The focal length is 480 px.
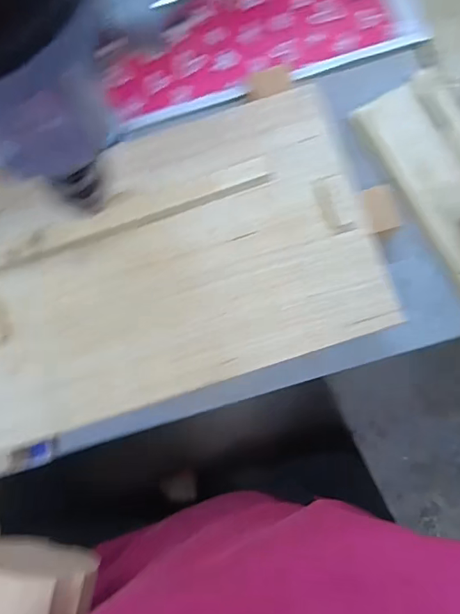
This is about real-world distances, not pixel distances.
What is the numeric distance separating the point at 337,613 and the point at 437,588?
45mm

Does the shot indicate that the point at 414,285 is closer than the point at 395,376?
Yes

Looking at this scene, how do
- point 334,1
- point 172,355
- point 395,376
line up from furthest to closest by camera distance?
1. point 395,376
2. point 334,1
3. point 172,355

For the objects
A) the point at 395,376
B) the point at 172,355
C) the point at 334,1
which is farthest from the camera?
the point at 395,376

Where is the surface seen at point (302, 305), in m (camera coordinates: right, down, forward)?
(0.058, 0.002, 0.386)

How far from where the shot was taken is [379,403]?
1.088 m

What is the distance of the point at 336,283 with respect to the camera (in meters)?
0.386

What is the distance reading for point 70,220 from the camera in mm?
395

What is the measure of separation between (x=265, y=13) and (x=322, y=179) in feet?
0.618

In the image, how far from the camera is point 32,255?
15.23 inches

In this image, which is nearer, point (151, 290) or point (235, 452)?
point (151, 290)

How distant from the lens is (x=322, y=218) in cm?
39.6

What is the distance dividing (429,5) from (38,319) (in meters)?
0.446

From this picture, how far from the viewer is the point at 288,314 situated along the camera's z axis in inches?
15.14

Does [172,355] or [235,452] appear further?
[235,452]

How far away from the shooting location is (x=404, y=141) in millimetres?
437

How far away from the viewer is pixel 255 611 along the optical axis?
19.7 cm

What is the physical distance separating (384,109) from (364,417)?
79.7cm

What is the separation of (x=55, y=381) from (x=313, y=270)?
22.1cm

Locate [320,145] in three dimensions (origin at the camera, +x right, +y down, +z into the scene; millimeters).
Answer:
(72, -124, 409)

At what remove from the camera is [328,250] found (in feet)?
1.285

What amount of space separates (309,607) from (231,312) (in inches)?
9.22

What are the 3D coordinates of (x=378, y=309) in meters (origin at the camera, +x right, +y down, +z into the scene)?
(0.115, 0.005, 0.377)
